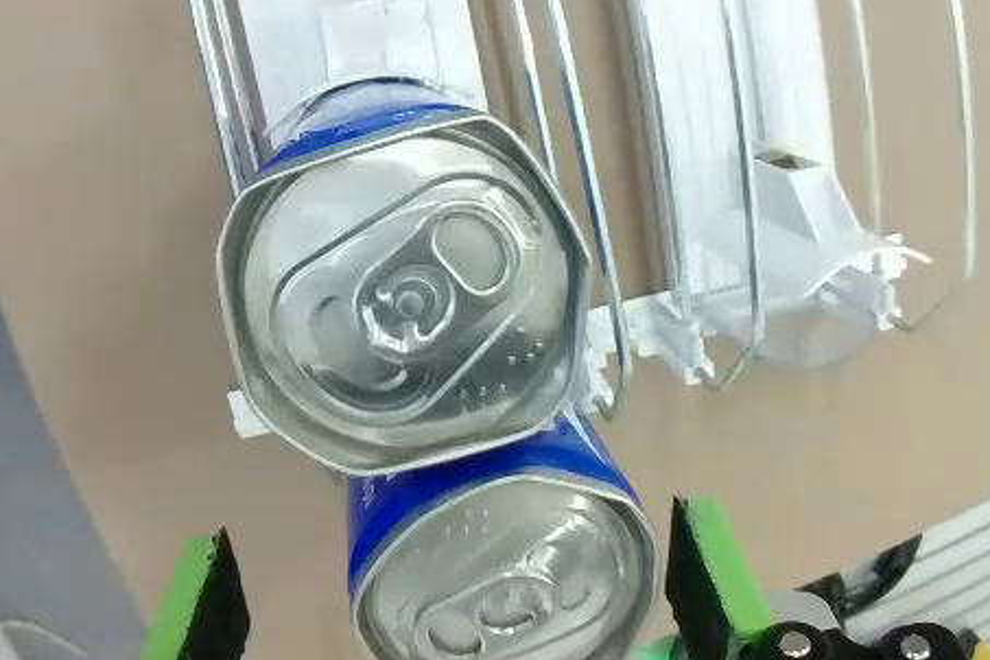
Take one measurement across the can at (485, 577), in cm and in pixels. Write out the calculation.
Physical size ~ 5.0 cm
Endpoints: (353, 616), (649, 530)
Size in the image = sqrt((649 - 353)**2 + (616 - 530)**2) = 308 px
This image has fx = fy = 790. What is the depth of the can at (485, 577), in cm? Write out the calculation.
Distance from the camera = focal length * physical size / size in the image = 790 * 5.0 / 308 = 12.8 cm
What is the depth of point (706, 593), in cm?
12.0
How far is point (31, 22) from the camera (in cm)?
21.3
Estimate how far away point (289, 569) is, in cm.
28.5
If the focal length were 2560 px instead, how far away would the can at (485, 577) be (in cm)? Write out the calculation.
Distance from the camera = focal length * physical size / size in the image = 2560 * 5.0 / 308 = 41.6 cm
